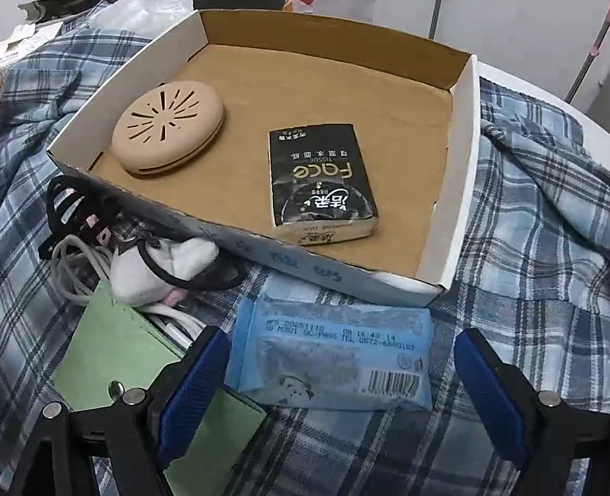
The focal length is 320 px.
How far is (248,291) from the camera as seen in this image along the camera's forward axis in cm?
15.3

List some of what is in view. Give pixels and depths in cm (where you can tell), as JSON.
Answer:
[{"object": "round beige disc", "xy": [167, 130], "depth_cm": 18.3}, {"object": "black tissue pack", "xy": [321, 184], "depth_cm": 14.9}, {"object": "blue tissue packet", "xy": [335, 365], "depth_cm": 10.8}, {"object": "blue plaid shirt", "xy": [576, 260], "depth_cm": 14.1}, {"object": "black hair clip", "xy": [72, 207]}, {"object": "white sock", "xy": [135, 276], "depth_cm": 11.7}]

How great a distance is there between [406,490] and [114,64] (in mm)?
369

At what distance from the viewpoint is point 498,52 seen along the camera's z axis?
0.875 m

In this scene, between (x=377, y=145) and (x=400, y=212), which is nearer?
(x=400, y=212)

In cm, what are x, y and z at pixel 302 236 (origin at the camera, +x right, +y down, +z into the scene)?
(-0.1, -0.5, 15.2)

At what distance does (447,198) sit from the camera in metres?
0.148

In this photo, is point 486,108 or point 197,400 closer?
point 197,400

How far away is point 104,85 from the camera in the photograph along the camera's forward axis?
0.176 metres

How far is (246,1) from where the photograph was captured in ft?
2.628

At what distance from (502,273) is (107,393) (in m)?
0.205

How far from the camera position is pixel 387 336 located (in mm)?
112

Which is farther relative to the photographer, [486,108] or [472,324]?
[486,108]

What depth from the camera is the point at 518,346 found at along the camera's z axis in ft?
0.426

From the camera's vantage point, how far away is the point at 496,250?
0.156 m

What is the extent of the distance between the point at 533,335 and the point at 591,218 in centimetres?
9.1

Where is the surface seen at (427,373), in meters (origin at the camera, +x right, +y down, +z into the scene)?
(0.045, 0.048, 0.108)

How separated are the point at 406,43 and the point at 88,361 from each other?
0.908ft
